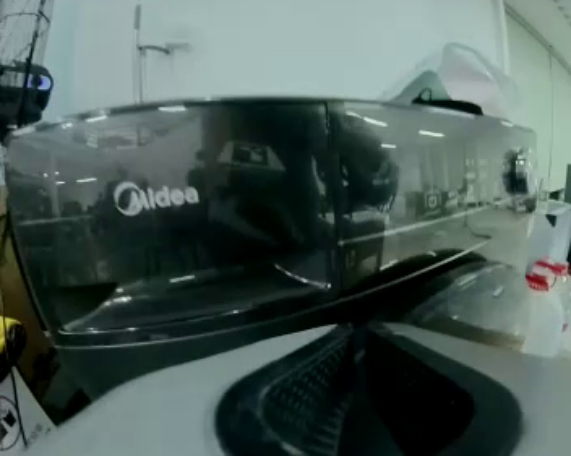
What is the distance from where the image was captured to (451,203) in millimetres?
177

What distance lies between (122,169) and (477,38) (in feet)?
6.184

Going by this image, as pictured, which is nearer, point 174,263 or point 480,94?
point 174,263

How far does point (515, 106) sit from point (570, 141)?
4401mm

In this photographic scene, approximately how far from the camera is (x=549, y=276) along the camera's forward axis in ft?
1.663

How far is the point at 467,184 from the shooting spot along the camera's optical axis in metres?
0.180

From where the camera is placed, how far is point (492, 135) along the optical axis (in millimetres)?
181

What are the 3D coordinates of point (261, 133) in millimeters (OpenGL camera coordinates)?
(-14, 52, -133)

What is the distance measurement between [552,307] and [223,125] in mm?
978

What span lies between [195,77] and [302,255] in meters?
0.838

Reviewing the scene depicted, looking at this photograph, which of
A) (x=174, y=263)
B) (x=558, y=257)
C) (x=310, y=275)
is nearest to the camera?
(x=174, y=263)

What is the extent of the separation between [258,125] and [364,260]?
112 mm

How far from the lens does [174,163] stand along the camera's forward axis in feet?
0.418

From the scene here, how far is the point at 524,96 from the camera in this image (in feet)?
4.570

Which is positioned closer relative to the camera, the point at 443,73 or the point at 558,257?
the point at 443,73

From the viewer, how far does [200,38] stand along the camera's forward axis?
700mm

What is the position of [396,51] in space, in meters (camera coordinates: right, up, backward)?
(0.467, 0.811, -0.867)

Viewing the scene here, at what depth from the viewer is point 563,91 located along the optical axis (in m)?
1.669

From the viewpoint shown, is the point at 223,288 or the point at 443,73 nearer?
the point at 223,288

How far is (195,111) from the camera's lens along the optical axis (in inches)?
4.84

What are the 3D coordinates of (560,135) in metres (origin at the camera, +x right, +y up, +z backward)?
(3.582, 1.212, -1.814)

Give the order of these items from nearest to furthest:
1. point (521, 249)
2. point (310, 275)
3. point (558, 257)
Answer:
point (310, 275) → point (521, 249) → point (558, 257)

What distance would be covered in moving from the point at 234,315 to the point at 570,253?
111.13 inches
